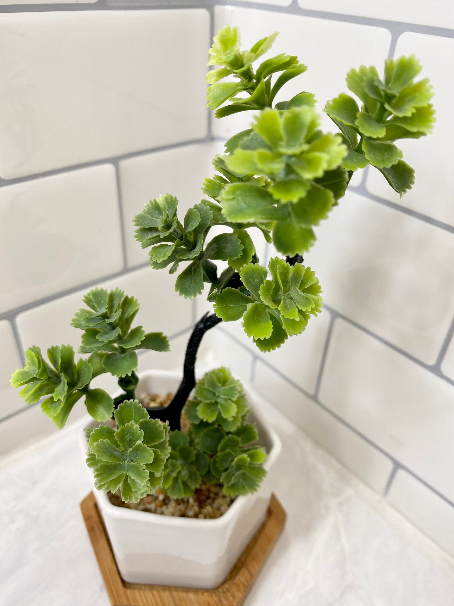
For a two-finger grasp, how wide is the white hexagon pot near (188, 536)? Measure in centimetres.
approx. 8.5 centimeters

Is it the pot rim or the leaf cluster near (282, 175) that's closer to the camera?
the leaf cluster

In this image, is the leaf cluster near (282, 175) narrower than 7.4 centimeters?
yes

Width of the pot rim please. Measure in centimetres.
approx. 7.6 centimeters

